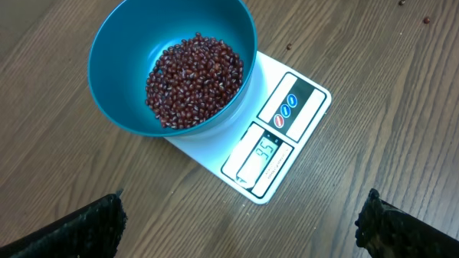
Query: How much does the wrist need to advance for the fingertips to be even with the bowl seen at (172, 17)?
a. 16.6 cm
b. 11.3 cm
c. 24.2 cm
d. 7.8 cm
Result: c. 24.2 cm
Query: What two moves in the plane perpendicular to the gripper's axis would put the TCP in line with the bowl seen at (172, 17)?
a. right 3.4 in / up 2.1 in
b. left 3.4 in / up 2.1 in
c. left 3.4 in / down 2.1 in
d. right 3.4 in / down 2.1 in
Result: b. left 3.4 in / up 2.1 in
